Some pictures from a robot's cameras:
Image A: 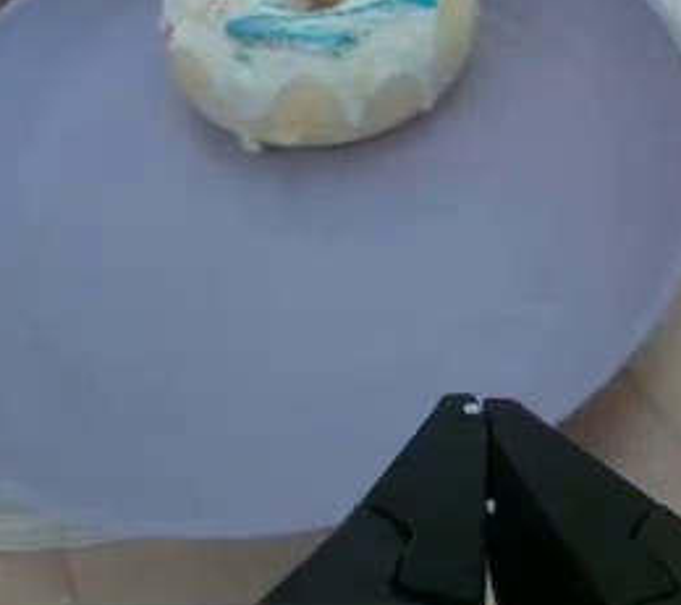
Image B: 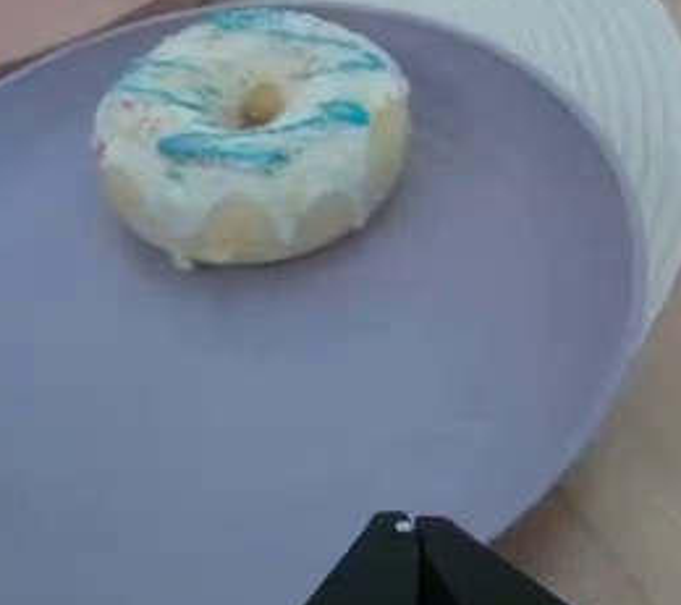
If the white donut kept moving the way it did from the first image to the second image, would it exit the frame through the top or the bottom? The bottom.
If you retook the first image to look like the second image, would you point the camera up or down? Up.
